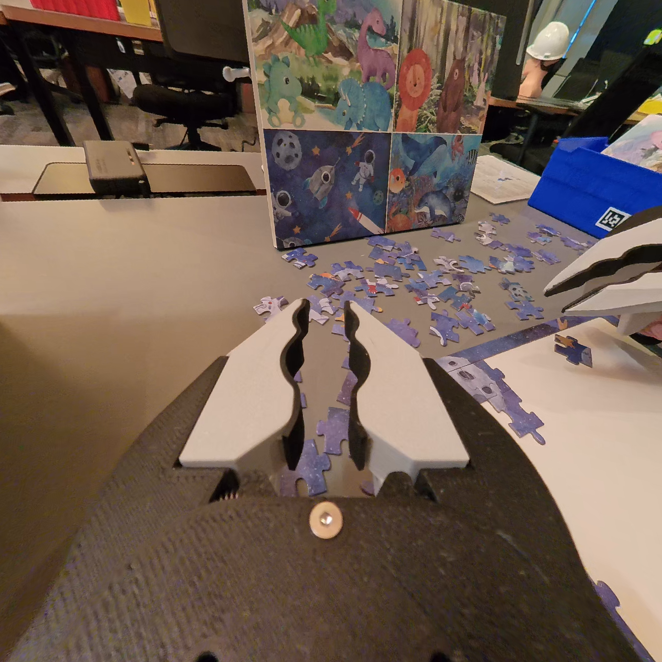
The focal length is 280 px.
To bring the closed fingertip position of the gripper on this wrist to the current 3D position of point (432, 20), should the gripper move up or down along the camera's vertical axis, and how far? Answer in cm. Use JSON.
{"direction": "up", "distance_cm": 30.0}

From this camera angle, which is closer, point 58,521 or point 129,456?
point 129,456

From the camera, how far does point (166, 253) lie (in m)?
0.282

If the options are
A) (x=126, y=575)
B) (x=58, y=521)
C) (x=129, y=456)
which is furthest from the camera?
(x=58, y=521)

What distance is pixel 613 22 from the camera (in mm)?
3740

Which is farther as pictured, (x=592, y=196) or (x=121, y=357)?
(x=592, y=196)

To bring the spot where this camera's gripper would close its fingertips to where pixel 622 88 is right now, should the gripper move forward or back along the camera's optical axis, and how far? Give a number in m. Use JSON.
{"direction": "forward", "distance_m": 1.315}

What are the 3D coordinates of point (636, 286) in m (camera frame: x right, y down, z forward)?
(0.193, -0.028, 0.176)

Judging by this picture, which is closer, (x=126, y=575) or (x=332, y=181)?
(x=126, y=575)

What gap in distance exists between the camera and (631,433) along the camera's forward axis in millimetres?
213

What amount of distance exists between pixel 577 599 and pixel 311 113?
0.340 meters

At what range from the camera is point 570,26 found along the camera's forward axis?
4.533 metres

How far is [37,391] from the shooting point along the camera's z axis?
17.4 centimetres

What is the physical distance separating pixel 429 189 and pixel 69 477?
0.441m

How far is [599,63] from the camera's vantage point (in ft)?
8.367

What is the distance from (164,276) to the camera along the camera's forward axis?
260mm

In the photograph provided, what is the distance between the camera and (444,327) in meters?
0.265

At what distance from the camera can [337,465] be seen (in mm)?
169

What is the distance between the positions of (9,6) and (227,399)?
168.0 cm

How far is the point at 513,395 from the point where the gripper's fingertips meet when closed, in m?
0.175

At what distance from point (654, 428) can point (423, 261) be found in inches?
9.70

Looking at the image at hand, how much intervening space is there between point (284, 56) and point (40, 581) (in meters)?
0.373

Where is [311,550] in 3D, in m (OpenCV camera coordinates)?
(-0.003, 0.037, 0.046)

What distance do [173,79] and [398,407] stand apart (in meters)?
2.382

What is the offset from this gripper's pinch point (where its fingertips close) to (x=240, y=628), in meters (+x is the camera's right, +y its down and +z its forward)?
(-0.013, 0.056, -0.114)

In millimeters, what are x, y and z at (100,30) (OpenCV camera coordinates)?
(-833, -1084, 1003)

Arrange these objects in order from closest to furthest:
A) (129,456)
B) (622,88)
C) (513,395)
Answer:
1. (129,456)
2. (513,395)
3. (622,88)
